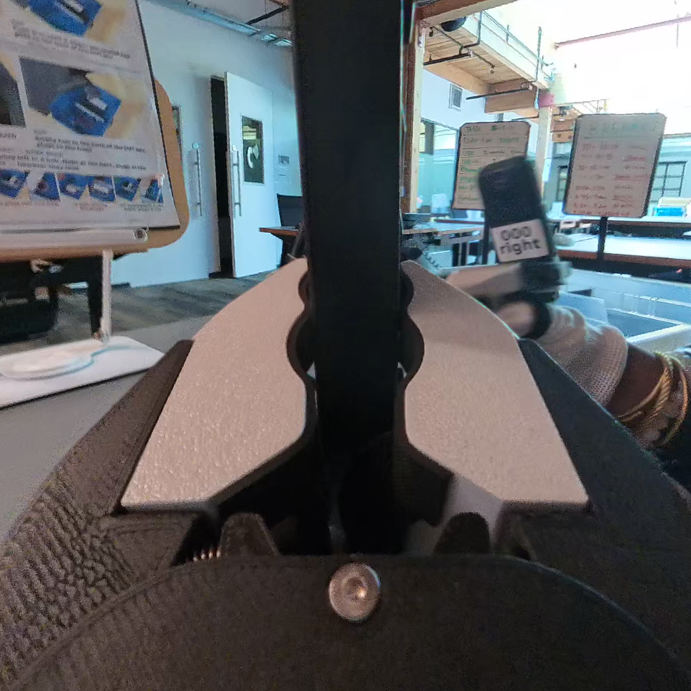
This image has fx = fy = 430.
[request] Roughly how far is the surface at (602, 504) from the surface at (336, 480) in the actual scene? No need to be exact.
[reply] Close to 6 cm.
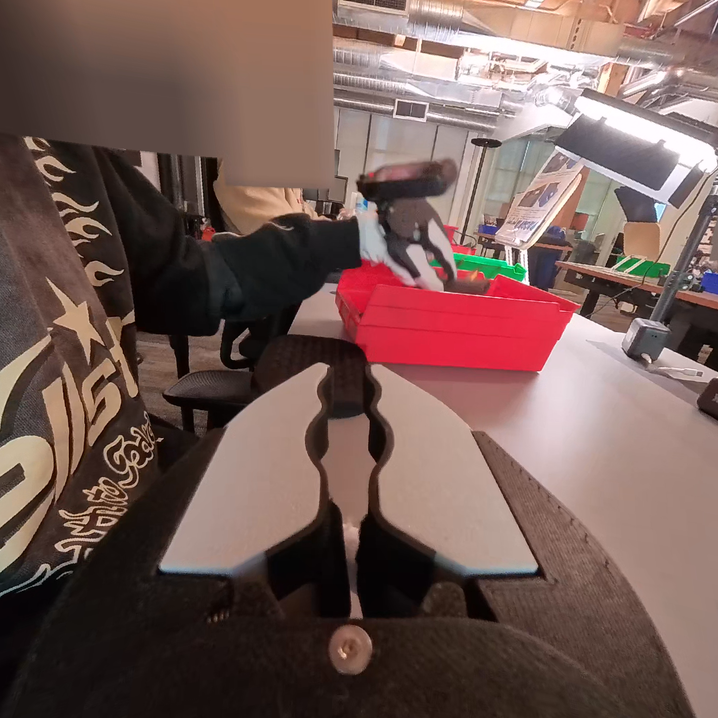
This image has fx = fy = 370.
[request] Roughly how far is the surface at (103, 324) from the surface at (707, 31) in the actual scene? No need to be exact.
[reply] Close to 643 cm.
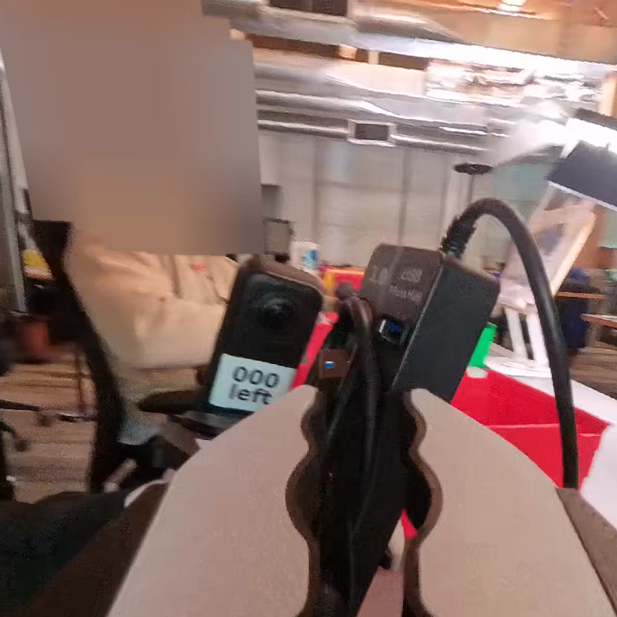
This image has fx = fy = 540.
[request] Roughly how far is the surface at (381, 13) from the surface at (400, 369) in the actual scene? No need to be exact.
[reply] Close to 507 cm.
